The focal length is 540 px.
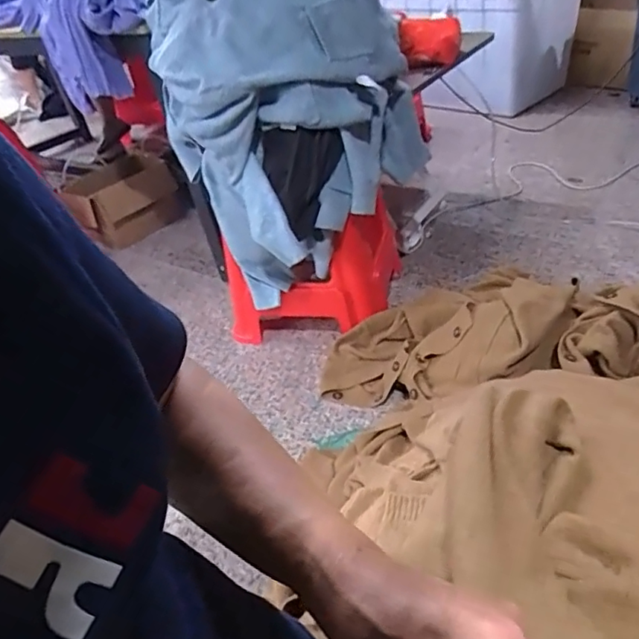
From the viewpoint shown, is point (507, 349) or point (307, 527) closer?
point (307, 527)

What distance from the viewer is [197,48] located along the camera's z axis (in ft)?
3.238

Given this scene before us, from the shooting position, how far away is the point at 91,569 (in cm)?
17.9

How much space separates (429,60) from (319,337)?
70.2cm

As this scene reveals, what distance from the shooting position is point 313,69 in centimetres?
99.3

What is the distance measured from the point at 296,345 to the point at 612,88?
5.945 ft

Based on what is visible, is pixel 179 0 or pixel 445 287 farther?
pixel 445 287

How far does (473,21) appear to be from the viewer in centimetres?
205.6

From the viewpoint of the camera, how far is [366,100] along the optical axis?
42.17 inches

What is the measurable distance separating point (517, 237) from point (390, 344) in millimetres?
622

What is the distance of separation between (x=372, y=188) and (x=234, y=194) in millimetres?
285

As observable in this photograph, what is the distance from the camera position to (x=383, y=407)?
117.1 cm

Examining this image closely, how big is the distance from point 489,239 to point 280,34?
35.52 inches

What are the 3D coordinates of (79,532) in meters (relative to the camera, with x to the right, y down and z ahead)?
(-0.077, 0.069, 0.183)

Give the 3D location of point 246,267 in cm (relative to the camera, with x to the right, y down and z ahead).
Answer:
(-16.3, -11.8, 127.0)

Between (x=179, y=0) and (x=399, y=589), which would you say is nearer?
(x=399, y=589)

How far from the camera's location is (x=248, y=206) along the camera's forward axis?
1.111m

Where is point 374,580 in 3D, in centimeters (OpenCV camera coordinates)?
(2.8, 12.7, 25.9)

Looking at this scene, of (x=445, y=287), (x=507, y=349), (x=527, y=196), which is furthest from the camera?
(x=527, y=196)

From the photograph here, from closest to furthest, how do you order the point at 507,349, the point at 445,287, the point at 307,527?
the point at 307,527 < the point at 507,349 < the point at 445,287

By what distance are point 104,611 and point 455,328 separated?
92.5 cm

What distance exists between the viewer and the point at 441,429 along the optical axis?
0.662 meters

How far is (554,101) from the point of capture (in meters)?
2.137
